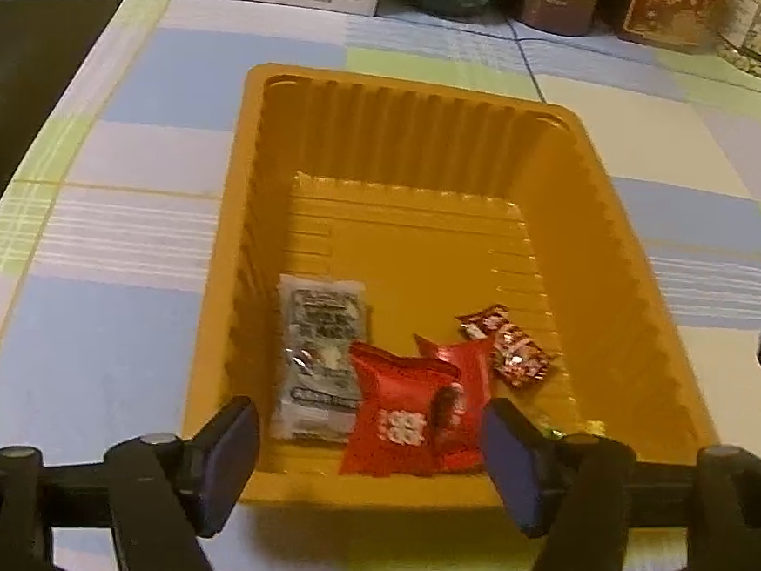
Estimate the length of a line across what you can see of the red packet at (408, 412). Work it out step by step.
Real size: about 3.7 cm
Opposite edges: (358, 408), (445, 416)
Size in the image = sqrt((445 - 358)^2 + (416 - 408)^2) = 87 px
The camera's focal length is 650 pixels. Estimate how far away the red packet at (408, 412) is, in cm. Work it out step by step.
Distance from the camera = focal length * real size / size in the image = 650 * 3.7 / 87 = 27.6 cm
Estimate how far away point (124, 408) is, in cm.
27.9
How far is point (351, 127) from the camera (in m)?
0.399
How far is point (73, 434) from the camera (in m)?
0.264
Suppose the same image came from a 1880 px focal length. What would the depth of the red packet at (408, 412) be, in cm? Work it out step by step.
Distance from the camera = focal length * real size / size in the image = 1880 * 3.7 / 87 = 80.0 cm
